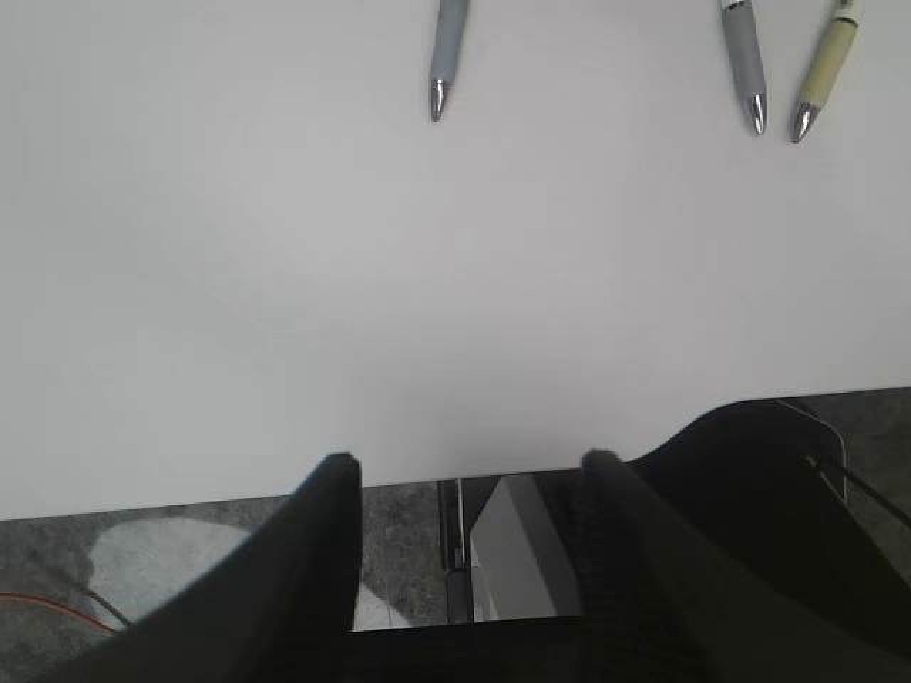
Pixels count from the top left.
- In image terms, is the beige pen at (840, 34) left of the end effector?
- no
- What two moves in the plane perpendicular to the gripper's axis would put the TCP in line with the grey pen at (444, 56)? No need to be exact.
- 1 cm left, 7 cm up
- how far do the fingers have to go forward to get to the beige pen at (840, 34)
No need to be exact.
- about 23 cm
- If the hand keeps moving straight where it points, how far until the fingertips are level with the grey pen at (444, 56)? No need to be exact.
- about 22 cm
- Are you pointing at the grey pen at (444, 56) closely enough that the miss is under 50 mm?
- no
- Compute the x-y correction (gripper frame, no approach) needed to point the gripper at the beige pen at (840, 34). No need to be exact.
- 16 cm right, 8 cm up
